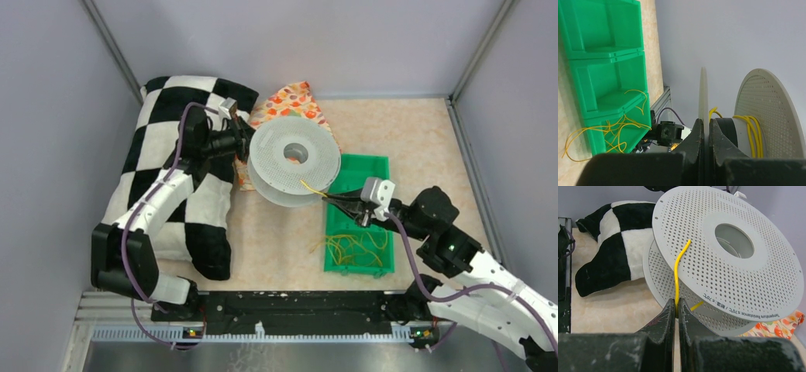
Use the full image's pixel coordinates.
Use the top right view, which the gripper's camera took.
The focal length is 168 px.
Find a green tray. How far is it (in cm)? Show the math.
Position in the image: (597, 39)
Endpoints: (561, 29), (641, 26)
Apparent span = sqrt((641 - 561)^2 + (29 - 26)^2) = 80 px
Physical span: about 17.7 cm
Distance from the camera = focal length * physical span / apparent span = 168 * 17.7 / 80 = 37.2 cm
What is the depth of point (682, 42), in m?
0.79
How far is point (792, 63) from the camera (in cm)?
75.9
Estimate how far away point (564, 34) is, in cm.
28.2
